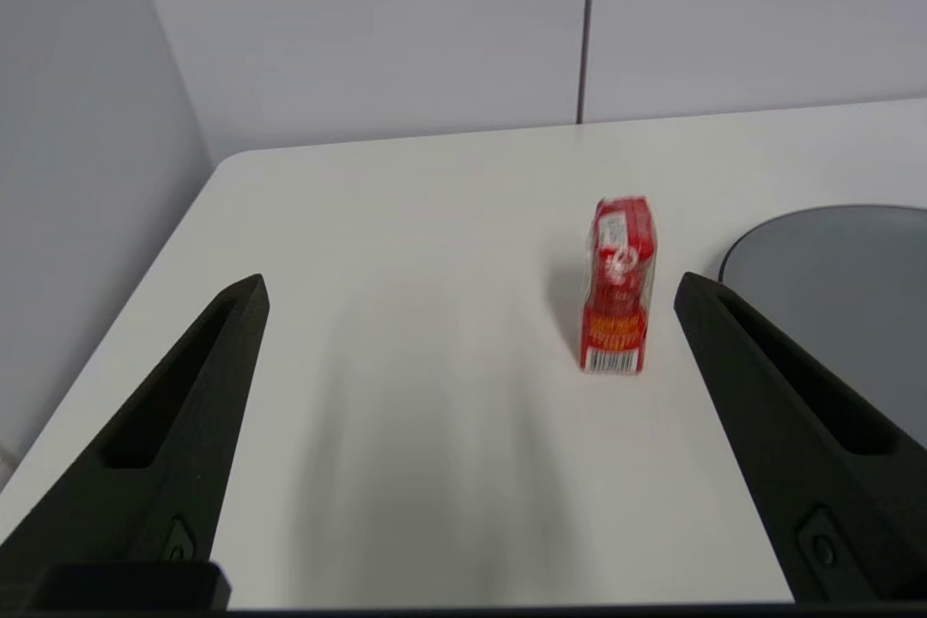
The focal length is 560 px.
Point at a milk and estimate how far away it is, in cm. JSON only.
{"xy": [619, 287], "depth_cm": 27.0}
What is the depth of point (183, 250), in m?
0.45
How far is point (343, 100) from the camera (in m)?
0.57
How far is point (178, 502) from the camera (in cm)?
7.6
